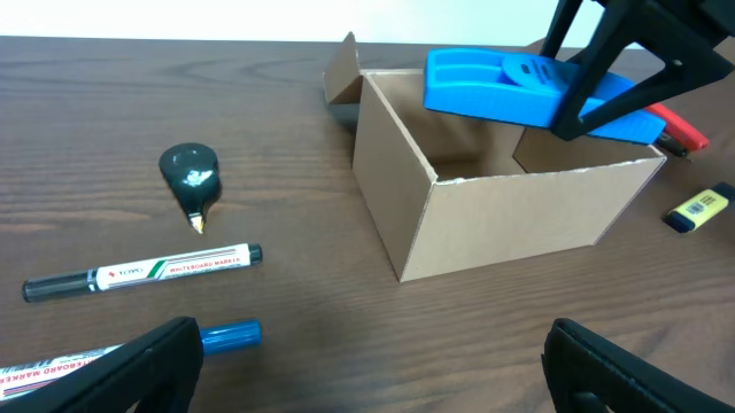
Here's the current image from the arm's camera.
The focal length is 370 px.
### Determine whether the yellow highlighter at (703, 207) lies to the right or left of the gripper in image coordinates.
a) left
b) right
b

### Keeping the gripper still, would the box at (488, 193) need to go left to be in line with it?
a) No
b) Yes
b

### The yellow highlighter at (703, 207) stays put while the box at (488, 193) is moved to it. Is that move closer to the camera or farther from the camera?
a) closer
b) farther
b

